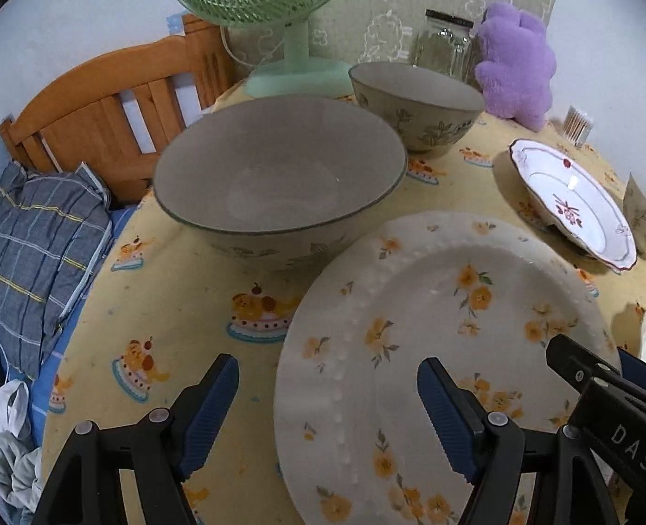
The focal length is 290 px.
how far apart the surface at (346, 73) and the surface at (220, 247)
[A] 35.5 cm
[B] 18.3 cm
A
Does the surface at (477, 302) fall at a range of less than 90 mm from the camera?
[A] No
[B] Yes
A
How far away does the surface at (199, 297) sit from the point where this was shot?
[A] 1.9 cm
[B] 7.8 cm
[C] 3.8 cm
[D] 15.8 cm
D
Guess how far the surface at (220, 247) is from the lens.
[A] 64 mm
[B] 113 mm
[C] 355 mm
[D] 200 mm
B
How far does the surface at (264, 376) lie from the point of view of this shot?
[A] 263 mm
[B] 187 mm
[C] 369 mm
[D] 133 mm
D
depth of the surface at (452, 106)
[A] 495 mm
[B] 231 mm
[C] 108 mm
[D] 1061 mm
B
